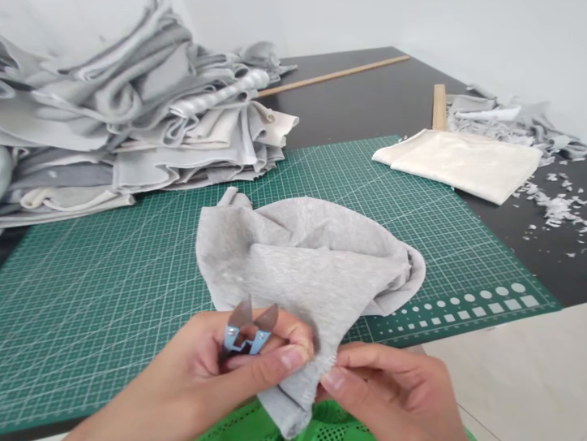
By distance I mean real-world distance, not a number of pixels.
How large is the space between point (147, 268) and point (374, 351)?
1.001 feet

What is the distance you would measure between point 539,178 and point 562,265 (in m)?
0.200

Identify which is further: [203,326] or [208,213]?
[208,213]

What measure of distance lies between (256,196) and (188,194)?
4.49 inches

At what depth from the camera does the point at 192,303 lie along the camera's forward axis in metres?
0.288

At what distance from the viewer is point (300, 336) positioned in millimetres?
141

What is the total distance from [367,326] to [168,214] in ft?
1.150

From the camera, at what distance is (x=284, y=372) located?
0.416ft

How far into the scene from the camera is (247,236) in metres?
0.319

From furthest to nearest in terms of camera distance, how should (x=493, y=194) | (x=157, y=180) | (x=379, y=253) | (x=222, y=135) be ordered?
(x=157, y=180) → (x=222, y=135) → (x=493, y=194) → (x=379, y=253)

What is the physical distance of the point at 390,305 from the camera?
0.713ft

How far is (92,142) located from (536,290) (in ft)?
1.937

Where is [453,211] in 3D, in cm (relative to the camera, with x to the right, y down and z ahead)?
(21.7, -1.9, 30.5)

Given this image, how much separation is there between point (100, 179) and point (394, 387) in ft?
1.683

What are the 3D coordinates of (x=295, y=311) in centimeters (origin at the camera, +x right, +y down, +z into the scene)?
(0.2, 8.8, 17.6)

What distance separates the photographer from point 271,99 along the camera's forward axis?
865 mm

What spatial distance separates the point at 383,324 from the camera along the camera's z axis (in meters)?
0.217

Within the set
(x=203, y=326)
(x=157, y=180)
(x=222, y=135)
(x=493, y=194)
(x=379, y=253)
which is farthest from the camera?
(x=157, y=180)

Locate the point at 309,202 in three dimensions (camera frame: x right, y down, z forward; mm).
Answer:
(22, -30, 323)

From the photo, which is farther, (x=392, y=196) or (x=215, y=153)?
(x=215, y=153)

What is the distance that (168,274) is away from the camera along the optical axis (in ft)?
1.079

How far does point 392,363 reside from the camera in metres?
0.136

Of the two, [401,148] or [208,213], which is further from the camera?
[401,148]
